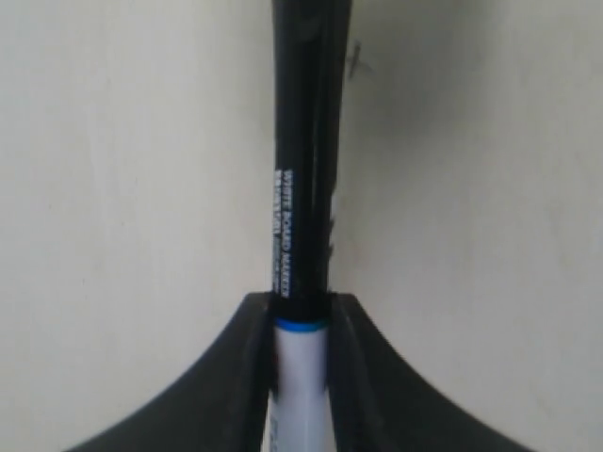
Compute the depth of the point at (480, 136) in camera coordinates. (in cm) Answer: It's 11.4 cm away.
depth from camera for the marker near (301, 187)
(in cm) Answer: It's about 9.4 cm away.
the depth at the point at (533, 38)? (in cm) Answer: The point at (533, 38) sits about 10.3 cm away.
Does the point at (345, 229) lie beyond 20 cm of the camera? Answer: no
